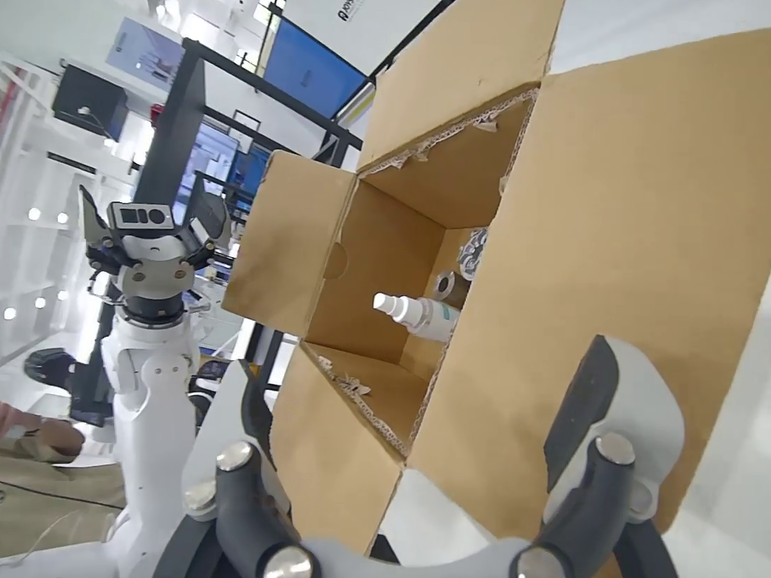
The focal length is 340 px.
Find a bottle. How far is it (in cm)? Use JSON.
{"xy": [415, 310], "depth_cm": 32.3}
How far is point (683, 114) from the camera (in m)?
0.12
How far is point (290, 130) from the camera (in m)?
3.03
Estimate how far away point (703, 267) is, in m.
0.11
